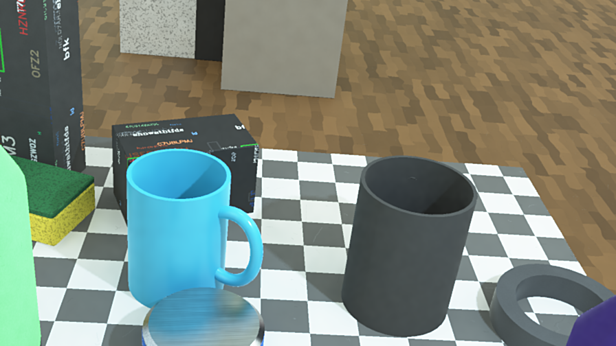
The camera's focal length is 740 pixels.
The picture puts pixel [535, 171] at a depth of 2608 mm.
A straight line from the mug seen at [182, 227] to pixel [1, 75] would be 245 mm long.
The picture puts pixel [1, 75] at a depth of 648 mm.
